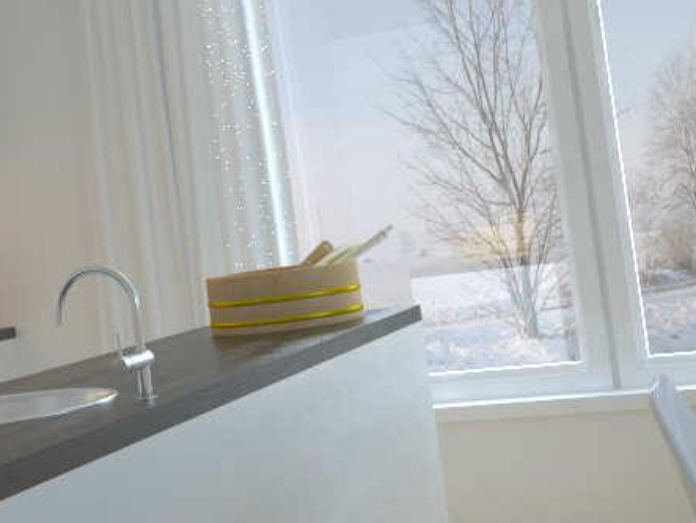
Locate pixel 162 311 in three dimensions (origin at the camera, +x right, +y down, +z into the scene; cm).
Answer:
(-64, 17, 482)

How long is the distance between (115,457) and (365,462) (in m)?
1.15

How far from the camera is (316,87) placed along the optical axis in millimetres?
4801

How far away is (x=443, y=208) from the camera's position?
4.70 metres

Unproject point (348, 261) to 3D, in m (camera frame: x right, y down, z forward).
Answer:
(0.00, 0.00, 3.36)

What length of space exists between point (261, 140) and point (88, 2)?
0.84 metres

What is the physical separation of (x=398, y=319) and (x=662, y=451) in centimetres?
145

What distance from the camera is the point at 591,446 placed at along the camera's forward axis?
4.52 meters

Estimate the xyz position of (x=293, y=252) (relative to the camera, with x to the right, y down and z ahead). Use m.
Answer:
(-0.19, -0.03, 4.73)

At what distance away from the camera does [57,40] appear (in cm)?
497

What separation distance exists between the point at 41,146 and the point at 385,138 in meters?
1.28

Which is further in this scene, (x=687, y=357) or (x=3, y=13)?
(x=3, y=13)

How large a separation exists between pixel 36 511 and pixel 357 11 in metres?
3.28

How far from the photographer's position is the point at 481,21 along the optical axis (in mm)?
4622

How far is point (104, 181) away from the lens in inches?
193

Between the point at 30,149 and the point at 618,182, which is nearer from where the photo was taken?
the point at 618,182

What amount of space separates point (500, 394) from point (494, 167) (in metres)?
0.75

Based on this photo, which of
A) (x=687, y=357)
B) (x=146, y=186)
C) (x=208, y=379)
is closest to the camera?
(x=208, y=379)

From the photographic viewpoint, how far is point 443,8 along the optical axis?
465cm

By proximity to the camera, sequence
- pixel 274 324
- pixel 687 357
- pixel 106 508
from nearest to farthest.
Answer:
pixel 106 508 < pixel 274 324 < pixel 687 357

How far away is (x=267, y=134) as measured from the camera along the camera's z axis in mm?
4702

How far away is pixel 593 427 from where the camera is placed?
4.51m

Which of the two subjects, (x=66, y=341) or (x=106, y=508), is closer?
(x=106, y=508)
